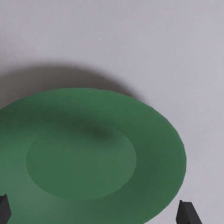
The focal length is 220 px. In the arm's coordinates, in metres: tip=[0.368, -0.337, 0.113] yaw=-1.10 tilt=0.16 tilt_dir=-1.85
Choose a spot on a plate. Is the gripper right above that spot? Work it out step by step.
Plate: pixel (77, 158)
Spot straight below the gripper: (92, 153)
Gap right in the image ≈ -0.011 m
Gap up in the image ≈ -0.004 m
Image right, in the arm's axes = (cos(yaw), sin(yaw)) = (cos(-1.10), sin(-1.10)) = (0.454, -0.891)
Image up, in the arm's axes = (-sin(yaw), cos(yaw)) = (0.891, 0.454)
Move = gap right * image right + gap up * image up = -0.011 * (0.454, -0.891) + (-0.004) * (0.891, 0.454) = (-0.009, 0.008) m
Goal = tip + move = (0.368, -0.337) + (-0.009, 0.008) = (0.359, -0.329) m
Length of the move = sqrt((-0.009)^2 + 0.008^2) = 0.012 m
Lined up (within 0.02 m)? 0.012 < 0.02, so yes
